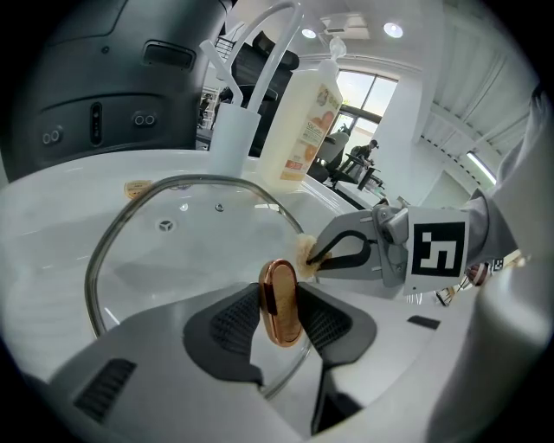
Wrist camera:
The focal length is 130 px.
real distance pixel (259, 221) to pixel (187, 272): 16.0 cm
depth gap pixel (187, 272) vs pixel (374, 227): 5.5 cm
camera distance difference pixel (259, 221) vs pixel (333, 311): 18.6 cm
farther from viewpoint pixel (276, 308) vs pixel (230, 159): Pixel (230, 159)
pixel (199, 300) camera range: 6.5 cm
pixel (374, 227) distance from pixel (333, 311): 11.9 cm
